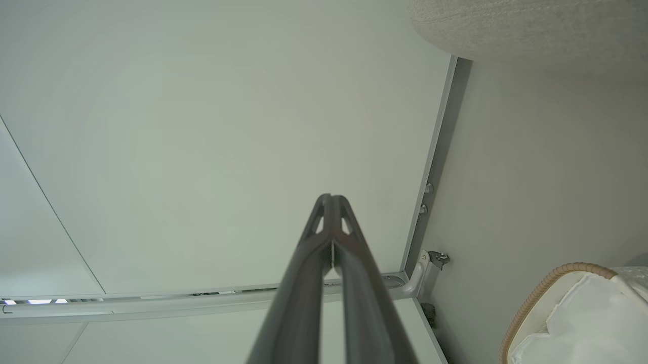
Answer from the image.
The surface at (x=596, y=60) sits 15.3 centimetres from the camera.
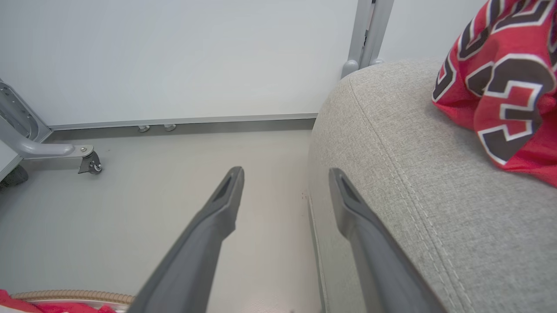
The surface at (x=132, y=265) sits 46.1 centimetres from the camera.
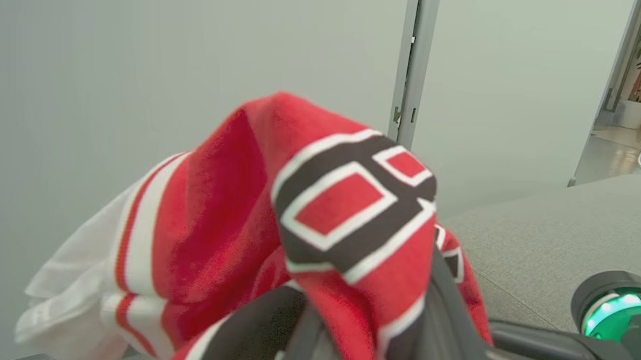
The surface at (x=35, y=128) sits 55.7 centimetres from the camera.
